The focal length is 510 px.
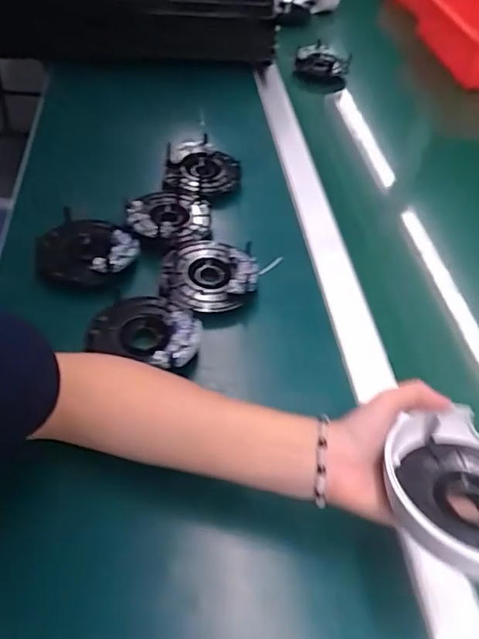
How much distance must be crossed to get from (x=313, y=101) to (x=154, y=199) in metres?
0.475

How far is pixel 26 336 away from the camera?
36.7 cm

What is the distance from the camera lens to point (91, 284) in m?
0.522

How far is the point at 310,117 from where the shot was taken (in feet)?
3.283

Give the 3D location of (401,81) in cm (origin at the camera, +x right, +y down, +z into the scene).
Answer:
(34.8, -51.0, 109.9)

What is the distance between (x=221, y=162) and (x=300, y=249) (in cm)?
18.9

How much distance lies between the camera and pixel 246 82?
819 mm

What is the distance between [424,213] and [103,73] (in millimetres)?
1053

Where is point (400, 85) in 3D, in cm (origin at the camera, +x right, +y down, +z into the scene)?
(35.1, -51.0, 111.6)

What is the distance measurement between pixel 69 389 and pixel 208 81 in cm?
63.7

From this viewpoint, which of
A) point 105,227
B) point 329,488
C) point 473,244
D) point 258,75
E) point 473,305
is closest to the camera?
point 329,488

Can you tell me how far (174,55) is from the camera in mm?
880

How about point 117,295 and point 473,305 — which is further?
point 473,305

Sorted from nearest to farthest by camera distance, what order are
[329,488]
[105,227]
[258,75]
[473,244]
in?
[329,488] → [105,227] → [258,75] → [473,244]

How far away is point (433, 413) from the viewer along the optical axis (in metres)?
0.361

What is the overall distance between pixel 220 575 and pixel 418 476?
155mm

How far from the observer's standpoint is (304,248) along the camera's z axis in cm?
56.8

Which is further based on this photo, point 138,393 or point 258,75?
point 258,75

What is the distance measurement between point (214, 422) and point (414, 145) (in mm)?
1196

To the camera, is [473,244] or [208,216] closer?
[208,216]

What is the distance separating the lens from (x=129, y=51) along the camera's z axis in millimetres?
866

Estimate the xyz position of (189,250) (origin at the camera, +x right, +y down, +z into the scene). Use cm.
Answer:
(-5.4, -7.6, 55.9)

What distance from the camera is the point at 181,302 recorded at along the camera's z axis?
1.674 ft
